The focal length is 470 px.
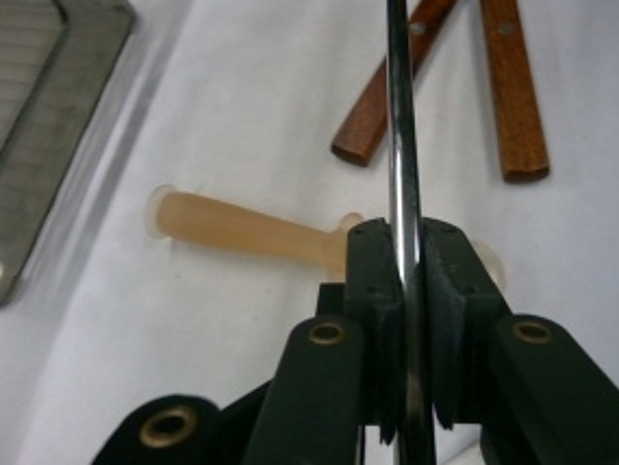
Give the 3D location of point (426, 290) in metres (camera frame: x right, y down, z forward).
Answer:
(0.023, 0.011, 0.092)

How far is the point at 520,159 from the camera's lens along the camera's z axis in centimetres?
15.6

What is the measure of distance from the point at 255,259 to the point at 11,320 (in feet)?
0.330

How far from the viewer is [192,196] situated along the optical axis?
17.9 cm

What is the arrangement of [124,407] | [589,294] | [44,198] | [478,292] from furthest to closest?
[44,198], [124,407], [589,294], [478,292]

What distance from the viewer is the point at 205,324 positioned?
177 mm

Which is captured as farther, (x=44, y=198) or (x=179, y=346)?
(x=44, y=198)

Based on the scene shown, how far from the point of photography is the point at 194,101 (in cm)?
21.2

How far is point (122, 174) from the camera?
209mm

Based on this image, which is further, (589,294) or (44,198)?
(44,198)

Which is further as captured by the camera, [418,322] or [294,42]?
[294,42]

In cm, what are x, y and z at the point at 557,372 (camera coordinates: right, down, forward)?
(3.3, 1.8, 5.9)

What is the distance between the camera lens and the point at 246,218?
0.562 feet

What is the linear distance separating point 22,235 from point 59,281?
2.3cm

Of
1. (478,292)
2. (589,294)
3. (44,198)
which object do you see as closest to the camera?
(478,292)

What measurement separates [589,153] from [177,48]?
7.22 inches

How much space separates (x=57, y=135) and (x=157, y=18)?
76 millimetres

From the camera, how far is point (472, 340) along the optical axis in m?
0.074

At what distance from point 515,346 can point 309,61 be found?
0.168 meters

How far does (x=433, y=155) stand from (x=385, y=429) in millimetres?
121

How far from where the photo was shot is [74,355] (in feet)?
0.613

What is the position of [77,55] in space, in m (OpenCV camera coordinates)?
(-0.096, -0.074, 0.205)

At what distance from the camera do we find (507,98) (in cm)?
16.4
